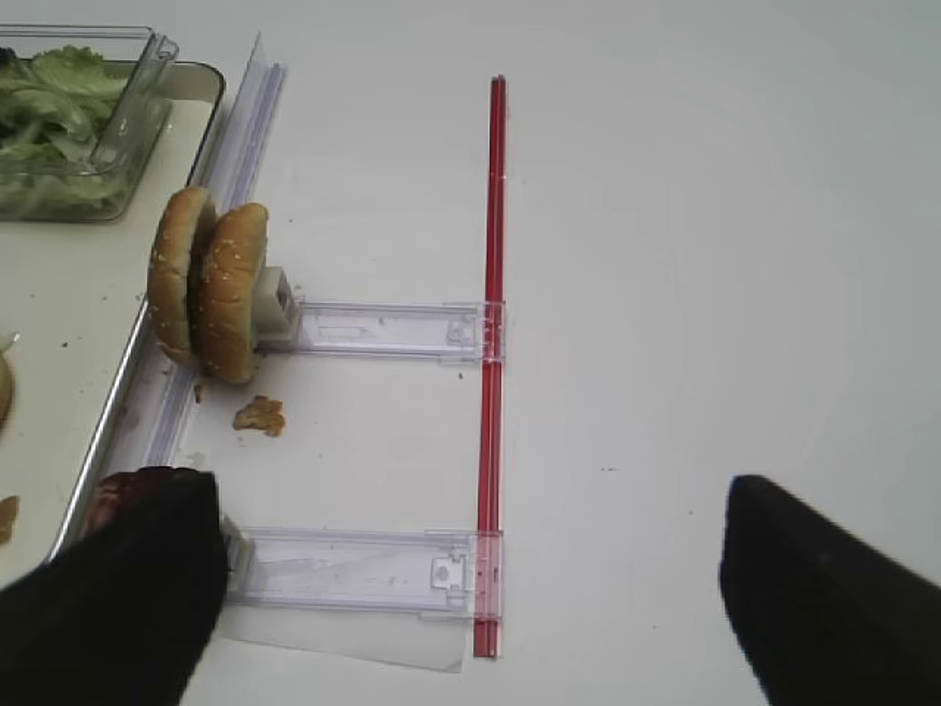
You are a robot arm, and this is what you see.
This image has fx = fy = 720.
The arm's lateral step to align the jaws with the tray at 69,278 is 233 mm left.
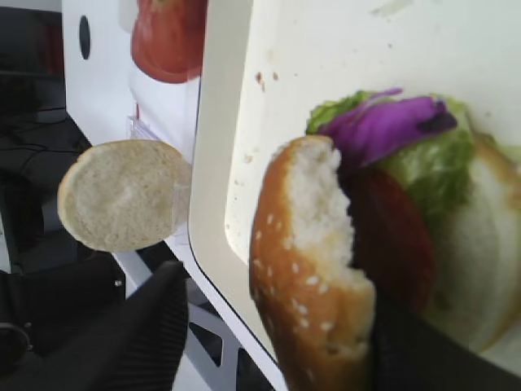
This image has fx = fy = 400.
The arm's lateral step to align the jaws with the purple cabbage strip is 35 mm right.
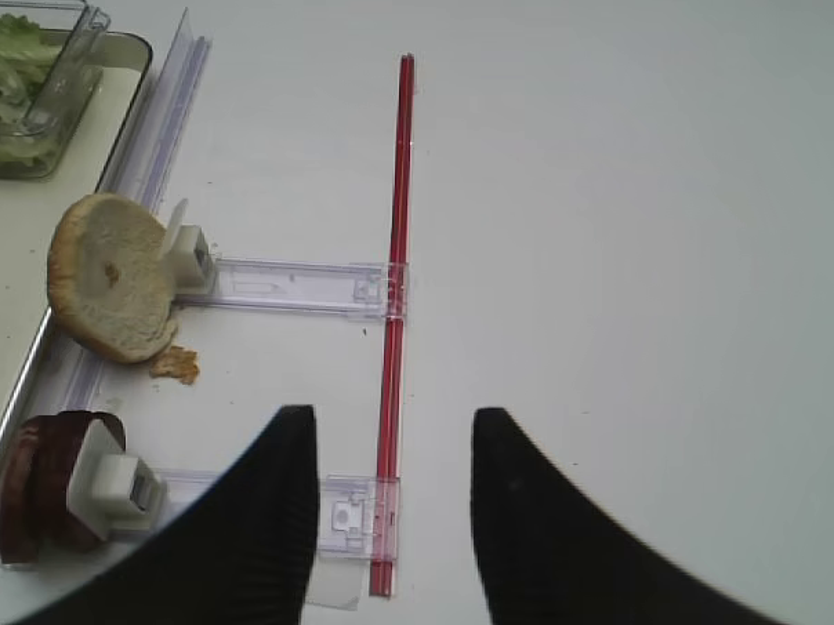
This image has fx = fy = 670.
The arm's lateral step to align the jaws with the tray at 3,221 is 244 mm left.
